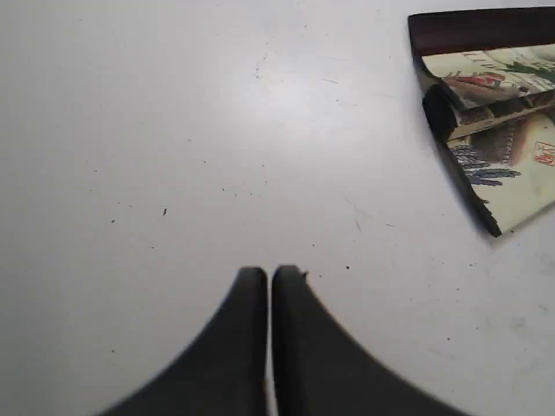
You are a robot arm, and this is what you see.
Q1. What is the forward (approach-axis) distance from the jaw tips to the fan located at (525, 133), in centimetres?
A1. 19.4 centimeters

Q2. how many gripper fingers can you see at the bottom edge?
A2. Two fingers

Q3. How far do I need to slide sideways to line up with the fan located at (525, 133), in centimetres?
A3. Right: 14.2 centimeters

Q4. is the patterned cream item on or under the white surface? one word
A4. On

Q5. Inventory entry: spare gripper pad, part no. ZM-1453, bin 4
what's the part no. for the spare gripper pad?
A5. The spare gripper pad is part no. ZM-1453.

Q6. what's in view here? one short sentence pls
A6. A dark two-fingered gripper and a dark-edged item with a printed cream pattern on a scuffed white surface.

